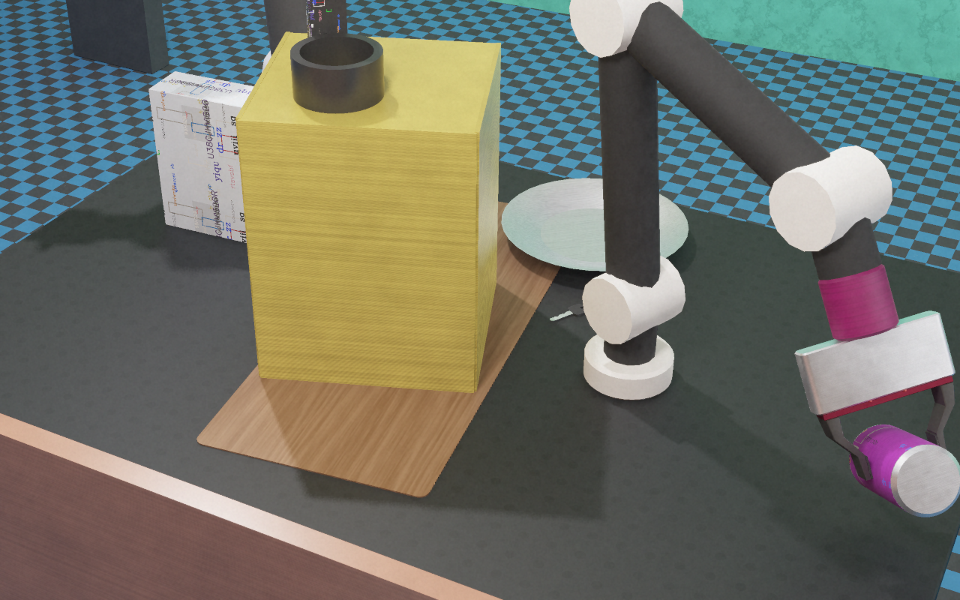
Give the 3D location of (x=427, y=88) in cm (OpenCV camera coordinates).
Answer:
(-5.5, -22.3, 148.9)

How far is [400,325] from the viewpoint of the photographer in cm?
153.2

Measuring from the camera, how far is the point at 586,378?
1.586m

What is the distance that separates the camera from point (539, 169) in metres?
3.834

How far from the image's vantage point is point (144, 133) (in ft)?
13.086

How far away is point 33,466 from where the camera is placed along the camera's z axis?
1.099 m

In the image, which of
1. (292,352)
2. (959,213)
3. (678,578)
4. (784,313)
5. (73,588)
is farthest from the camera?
(959,213)

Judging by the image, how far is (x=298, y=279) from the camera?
1.514 meters

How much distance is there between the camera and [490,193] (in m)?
1.588

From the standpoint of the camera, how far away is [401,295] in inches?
59.49

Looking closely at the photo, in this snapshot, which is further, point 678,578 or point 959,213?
point 959,213

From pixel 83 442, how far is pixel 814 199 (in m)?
0.790

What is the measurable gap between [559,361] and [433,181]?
30.5 cm

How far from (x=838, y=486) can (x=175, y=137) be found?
3.020 feet

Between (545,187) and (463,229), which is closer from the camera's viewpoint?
(463,229)

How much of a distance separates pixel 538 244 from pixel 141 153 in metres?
2.313

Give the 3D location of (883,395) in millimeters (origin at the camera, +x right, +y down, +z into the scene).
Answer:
(373, 88, 1306)

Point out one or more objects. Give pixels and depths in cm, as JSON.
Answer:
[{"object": "can", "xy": [908, 470], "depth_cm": 126.3}]
